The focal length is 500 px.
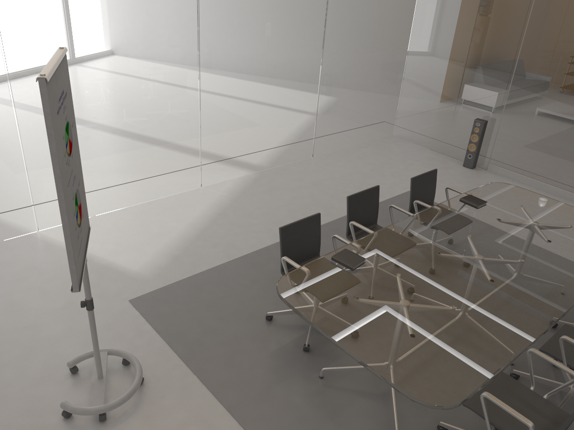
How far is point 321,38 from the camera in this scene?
6.36 metres

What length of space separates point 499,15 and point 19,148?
5.89 m

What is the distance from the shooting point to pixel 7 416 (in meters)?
3.01

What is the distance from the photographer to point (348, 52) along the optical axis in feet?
22.3

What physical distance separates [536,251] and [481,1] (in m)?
4.27

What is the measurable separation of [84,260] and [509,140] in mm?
5951

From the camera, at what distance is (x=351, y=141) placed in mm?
7613

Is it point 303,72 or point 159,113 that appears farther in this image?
point 303,72

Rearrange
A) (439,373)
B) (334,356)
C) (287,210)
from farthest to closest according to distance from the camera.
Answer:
(287,210)
(334,356)
(439,373)

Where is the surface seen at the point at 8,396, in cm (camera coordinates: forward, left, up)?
(314, 176, -115)

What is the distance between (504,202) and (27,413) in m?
4.06

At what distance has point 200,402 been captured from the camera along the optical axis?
3.20 m

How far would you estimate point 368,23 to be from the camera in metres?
6.83

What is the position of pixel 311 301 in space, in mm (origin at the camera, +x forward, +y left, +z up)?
(3035, -152, -529)

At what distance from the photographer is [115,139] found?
5.05 m

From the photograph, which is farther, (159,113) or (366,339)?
(159,113)

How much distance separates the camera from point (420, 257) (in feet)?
11.7

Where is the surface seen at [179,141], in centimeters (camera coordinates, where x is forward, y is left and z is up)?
(556, 120, 82)

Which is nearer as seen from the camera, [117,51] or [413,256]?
[413,256]

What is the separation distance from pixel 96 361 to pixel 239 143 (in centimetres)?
359

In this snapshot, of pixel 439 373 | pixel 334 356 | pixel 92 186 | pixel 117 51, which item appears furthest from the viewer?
pixel 92 186

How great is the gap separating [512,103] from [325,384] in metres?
5.01

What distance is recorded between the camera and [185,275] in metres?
4.41
